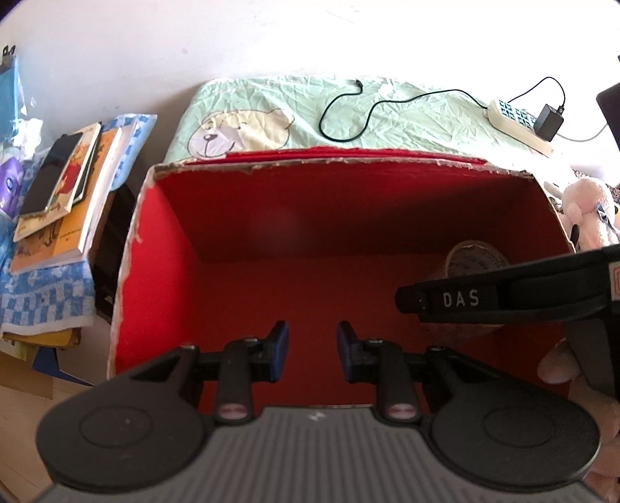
**Question:** What distance is the red cardboard box at pixel (240, 248) from the camera at? Tell me briefly.
**Answer:** I'd say 247 mm.

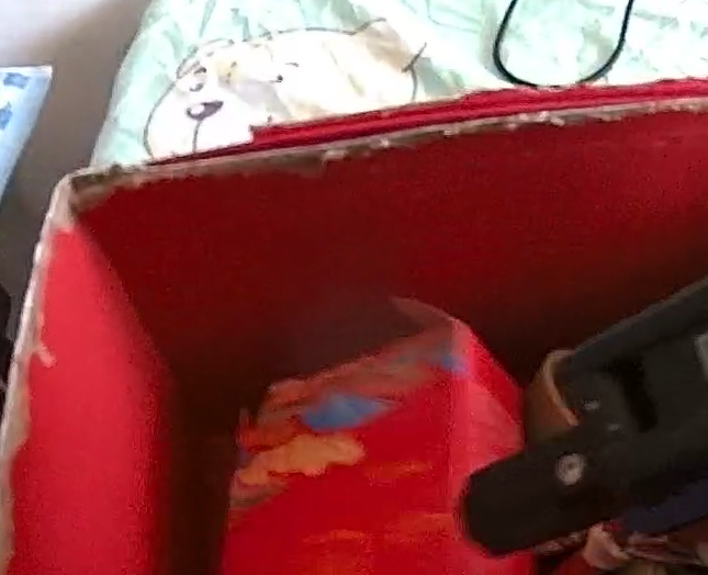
**Question:** What distance is the surface at (167, 66) from the camera at? Tell me briefly.
**Answer:** I'd say 473 mm.

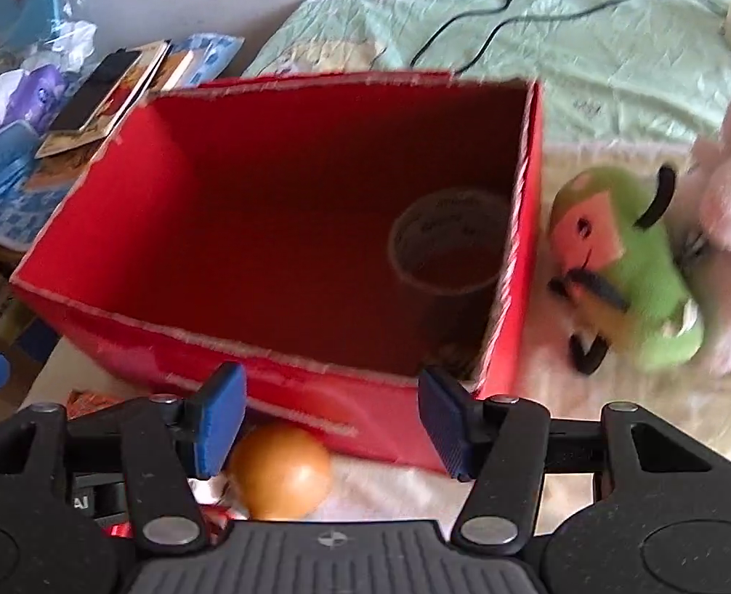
**Question:** What distance is the open red cardboard box at pixel (262, 374) from the camera at? Tell me briefly.
**Answer:** I'd say 233 mm.

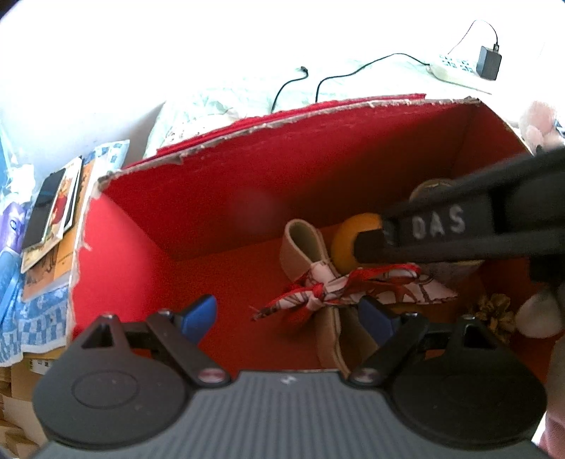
**Question:** What distance is the pinecone at pixel (493, 313) from the camera at? Tell me briefly.
**Answer:** I'd say 149 mm.

